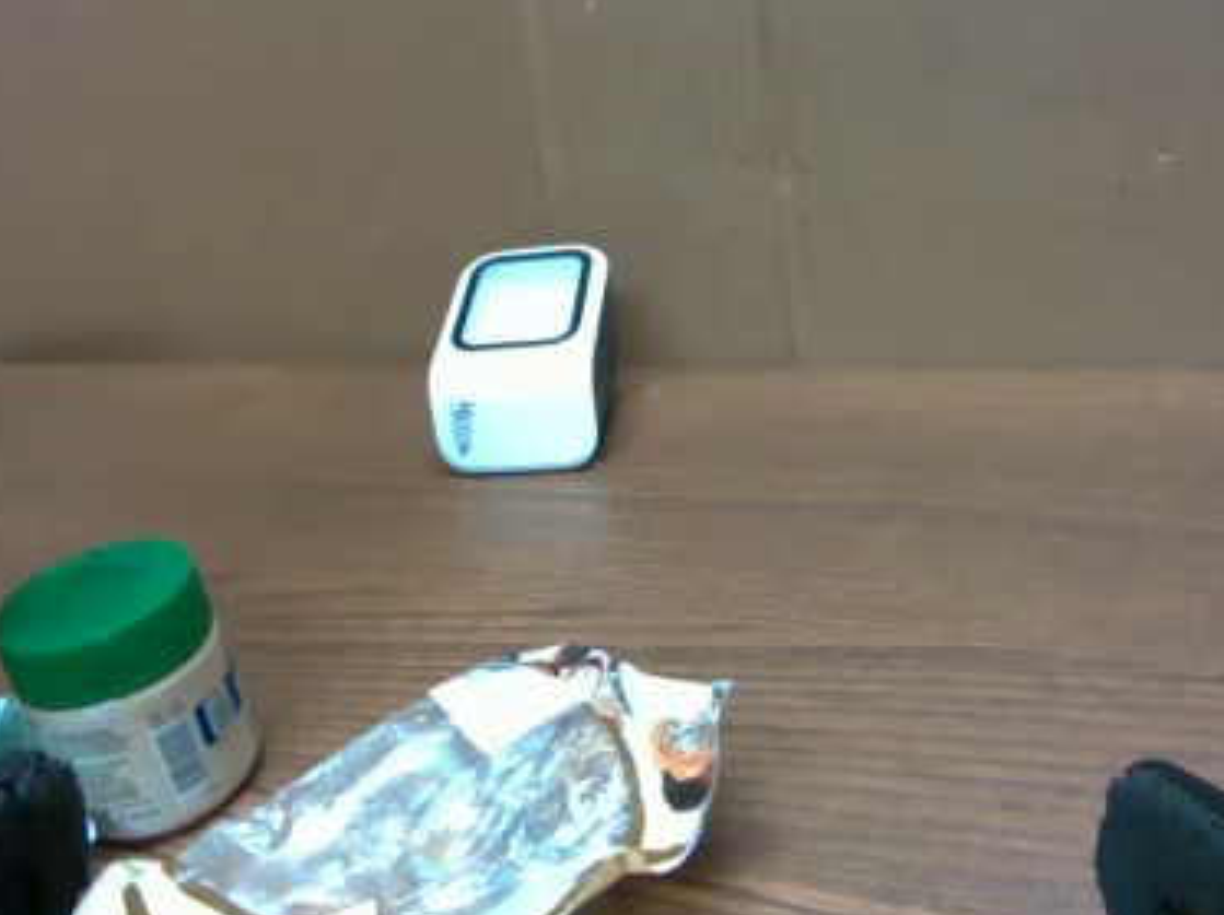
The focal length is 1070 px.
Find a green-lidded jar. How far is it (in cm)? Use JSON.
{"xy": [106, 631], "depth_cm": 32.8}
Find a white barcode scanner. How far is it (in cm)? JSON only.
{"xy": [523, 359], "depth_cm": 55.1}
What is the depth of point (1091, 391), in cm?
55.5
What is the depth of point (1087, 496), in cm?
46.5
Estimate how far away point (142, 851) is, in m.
0.36
